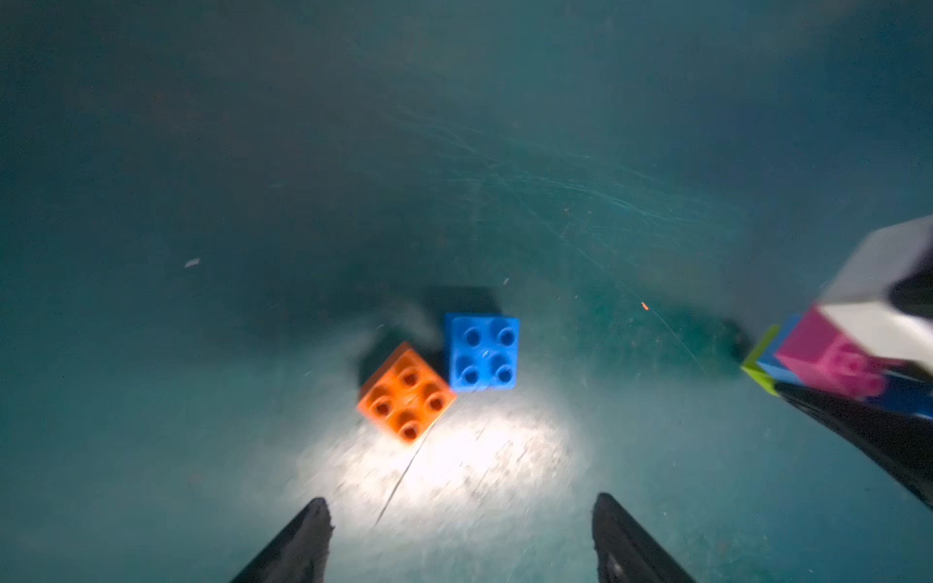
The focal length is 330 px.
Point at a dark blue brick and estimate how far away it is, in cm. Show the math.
Location: (482, 351)
Edges: (482, 315), (482, 390)
Apparent size = 390 - 315 = 75 px
Real size: about 3.1 cm
Depth = focal length * real size / apparent size = 330 * 3.1 / 75 = 13.6 cm
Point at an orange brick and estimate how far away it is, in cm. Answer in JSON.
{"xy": [406, 392], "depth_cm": 14.1}
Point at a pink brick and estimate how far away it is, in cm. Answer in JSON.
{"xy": [827, 361], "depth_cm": 14.9}
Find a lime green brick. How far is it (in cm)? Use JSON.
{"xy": [757, 363], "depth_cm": 19.3}
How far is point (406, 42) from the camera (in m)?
0.137
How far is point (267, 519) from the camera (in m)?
0.150
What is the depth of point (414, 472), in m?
0.164
